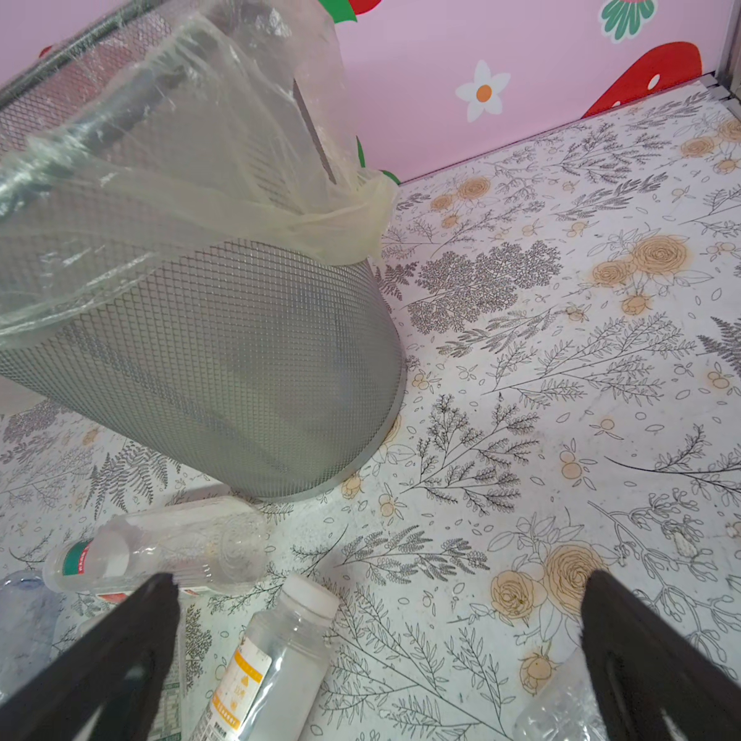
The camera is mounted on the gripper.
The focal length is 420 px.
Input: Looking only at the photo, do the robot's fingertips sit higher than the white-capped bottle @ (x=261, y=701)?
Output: Yes.
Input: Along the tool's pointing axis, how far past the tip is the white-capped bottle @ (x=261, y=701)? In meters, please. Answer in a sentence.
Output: The white-capped bottle @ (x=261, y=701) lies ahead of the gripper tips, along the gripper axis, by 0.072 m.
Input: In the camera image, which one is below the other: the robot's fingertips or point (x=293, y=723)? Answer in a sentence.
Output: In the camera image, point (x=293, y=723) is below the robot's fingertips.
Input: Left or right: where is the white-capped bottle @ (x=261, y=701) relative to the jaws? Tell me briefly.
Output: Measured against the claw, the white-capped bottle @ (x=261, y=701) lies left.
